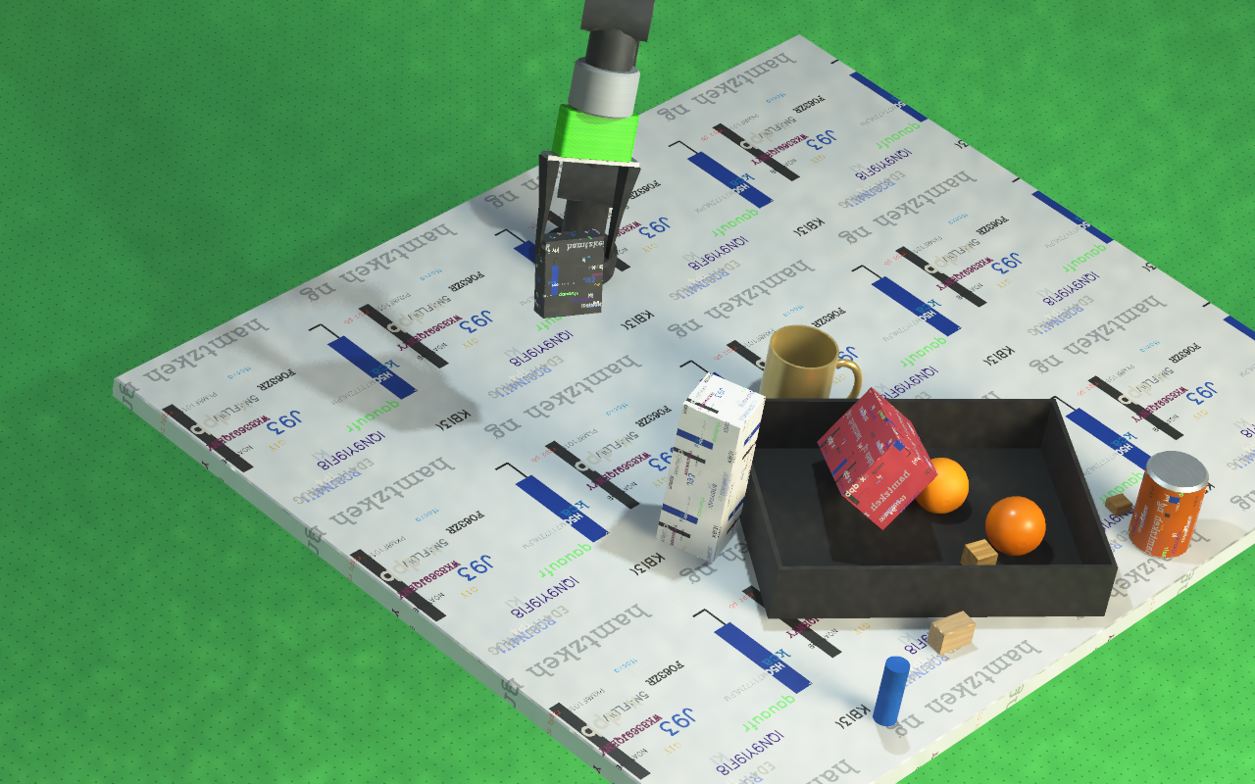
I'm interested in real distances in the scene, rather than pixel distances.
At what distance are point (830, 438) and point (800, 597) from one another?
257mm

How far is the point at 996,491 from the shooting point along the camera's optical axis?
5456 mm

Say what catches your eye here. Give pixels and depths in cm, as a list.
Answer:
- can (1168,504): 535.3 cm
- block (951,632): 520.6 cm

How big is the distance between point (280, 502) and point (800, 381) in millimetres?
633

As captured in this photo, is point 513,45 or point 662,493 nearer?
point 662,493

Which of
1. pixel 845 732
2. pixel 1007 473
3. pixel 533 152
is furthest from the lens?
pixel 533 152

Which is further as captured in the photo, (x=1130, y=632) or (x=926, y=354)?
(x=1130, y=632)

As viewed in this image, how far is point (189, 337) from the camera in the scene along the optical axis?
21.466 feet

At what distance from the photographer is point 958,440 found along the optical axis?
5.501 m

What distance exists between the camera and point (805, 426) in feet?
17.865

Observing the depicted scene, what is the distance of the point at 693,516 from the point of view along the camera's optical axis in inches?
207.11

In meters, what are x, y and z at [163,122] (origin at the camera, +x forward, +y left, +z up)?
(6.929, 0.697, 0.405)

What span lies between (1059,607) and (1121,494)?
0.767 feet

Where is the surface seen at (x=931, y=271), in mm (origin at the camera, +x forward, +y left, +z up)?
(5778, -381, 150)

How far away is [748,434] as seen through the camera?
520.5cm

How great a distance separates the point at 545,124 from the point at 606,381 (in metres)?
1.603

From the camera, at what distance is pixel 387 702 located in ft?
19.753

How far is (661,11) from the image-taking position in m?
7.349
